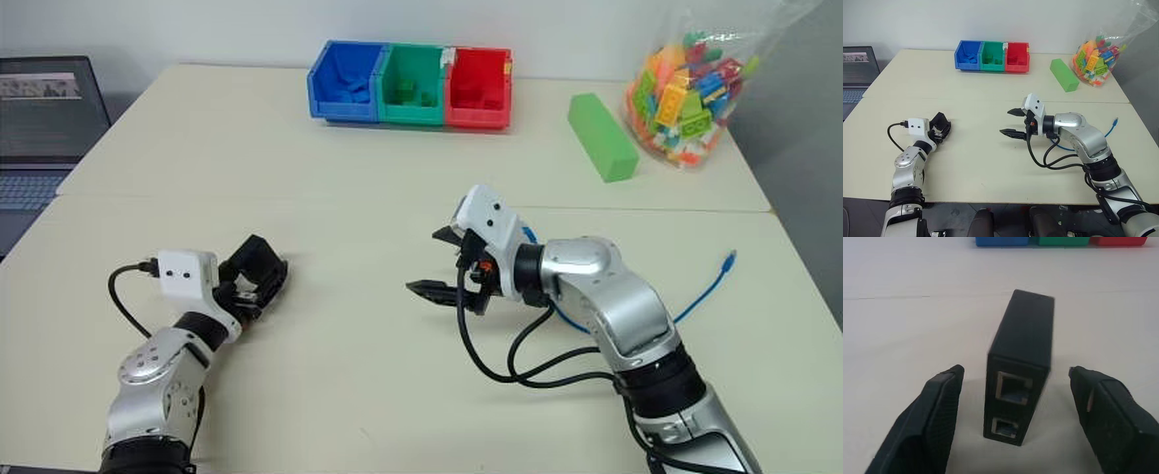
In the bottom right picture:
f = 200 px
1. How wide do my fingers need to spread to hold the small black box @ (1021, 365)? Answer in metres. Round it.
Best guess: 0.02 metres.
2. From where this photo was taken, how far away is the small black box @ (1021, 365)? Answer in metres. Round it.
0.06 metres, roughly.
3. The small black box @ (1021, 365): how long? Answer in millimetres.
75 millimetres end to end.
